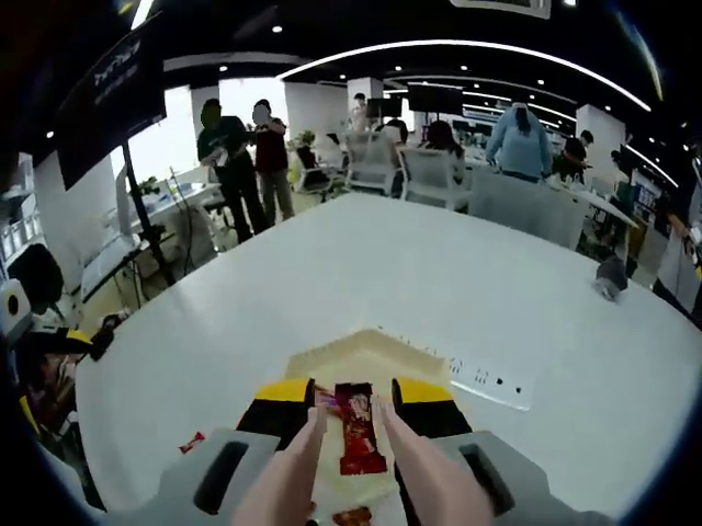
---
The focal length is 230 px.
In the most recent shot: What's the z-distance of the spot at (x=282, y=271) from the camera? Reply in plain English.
Looks like 59.9cm.
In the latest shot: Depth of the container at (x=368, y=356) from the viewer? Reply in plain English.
Looks like 30.9cm.
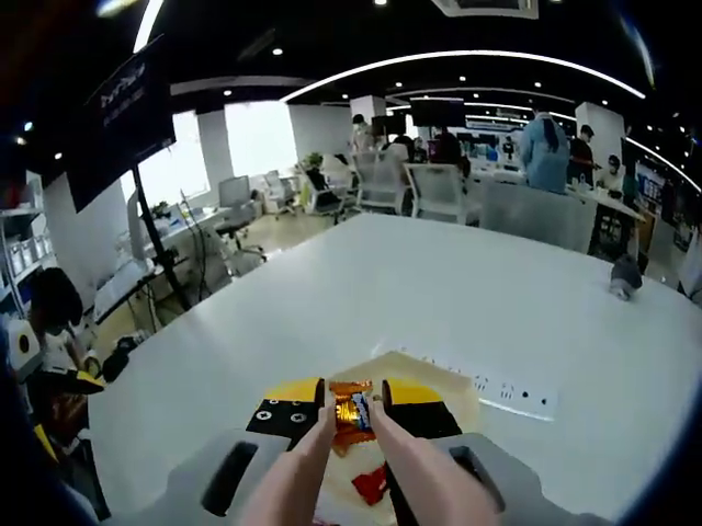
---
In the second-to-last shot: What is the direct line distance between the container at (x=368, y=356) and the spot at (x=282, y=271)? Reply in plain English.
Just about 37.8cm.
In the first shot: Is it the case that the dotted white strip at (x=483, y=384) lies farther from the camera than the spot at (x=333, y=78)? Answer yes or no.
No.
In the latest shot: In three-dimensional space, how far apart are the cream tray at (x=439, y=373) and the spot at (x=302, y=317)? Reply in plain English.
Looks like 27.1cm.
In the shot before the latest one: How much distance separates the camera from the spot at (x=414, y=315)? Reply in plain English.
36.7cm.
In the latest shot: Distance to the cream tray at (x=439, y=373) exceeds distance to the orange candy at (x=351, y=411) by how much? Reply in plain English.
Something like 15.5cm.
